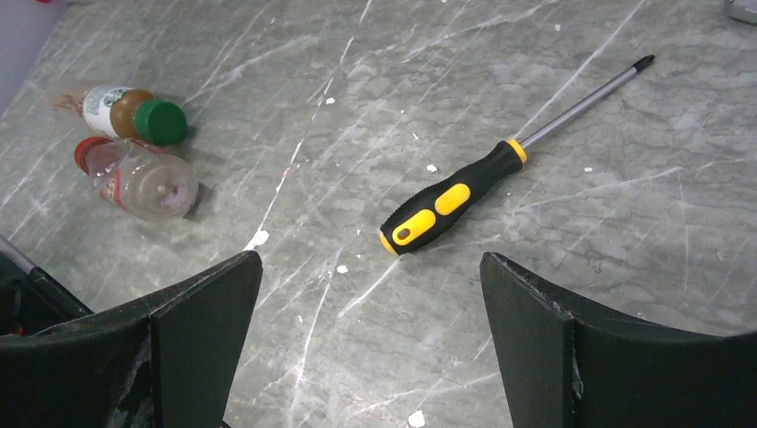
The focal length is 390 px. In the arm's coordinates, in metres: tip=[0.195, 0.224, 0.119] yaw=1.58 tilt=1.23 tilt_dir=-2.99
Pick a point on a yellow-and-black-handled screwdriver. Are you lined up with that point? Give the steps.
Yellow-and-black-handled screwdriver: at (424, 218)
Where the gripper would land, going straight down: (443, 294)
Error right in the image: about -0.002 m
Error up in the image: about 0.041 m
Image right, in the arm's axes = (cos(yaw), sin(yaw)) = (cos(1.58), sin(1.58)) = (-0.009, 1.000)
Image up, in the arm's axes = (-sin(yaw), cos(yaw)) = (-1.000, -0.009)
Move = error right * image right + error up * image up = -0.002 * (-0.009, 1.000) + 0.041 * (-1.000, -0.009) = (-0.041, -0.002) m
New position = tip + move = (0.195, 0.224) + (-0.041, -0.002) = (0.154, 0.222) m
Distance to move = sqrt((-0.041)^2 + (-0.002)^2) = 0.041 m
Lined up (within 0.02 m)? 0.041 >= 0.02, so no
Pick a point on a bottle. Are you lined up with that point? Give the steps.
Bottle: at (143, 178)
Where the gripper would land, going straight down: (443, 294)
Error right in the image: about -0.215 m
Error up in the image: about 0.090 m
Image right, in the arm's axes = (cos(yaw), sin(yaw)) = (cos(1.58), sin(1.58)) = (-0.009, 1.000)
Image up, in the arm's axes = (-sin(yaw), cos(yaw)) = (-1.000, -0.009)
Move = error right * image right + error up * image up = -0.215 * (-0.009, 1.000) + 0.090 * (-1.000, -0.009) = (-0.088, -0.216) m
New position = tip + move = (0.195, 0.224) + (-0.088, -0.216) = (0.107, 0.008) m
Distance to move = sqrt((-0.088)^2 + (-0.216)^2) = 0.233 m
Lined up (within 0.02 m)? 0.233 >= 0.02, so no
